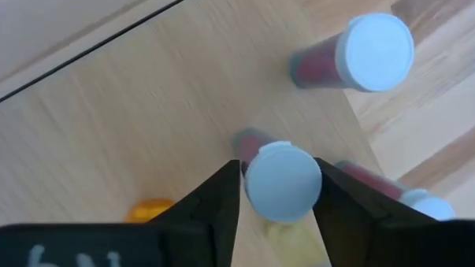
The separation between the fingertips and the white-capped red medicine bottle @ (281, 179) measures 1.1 inches.
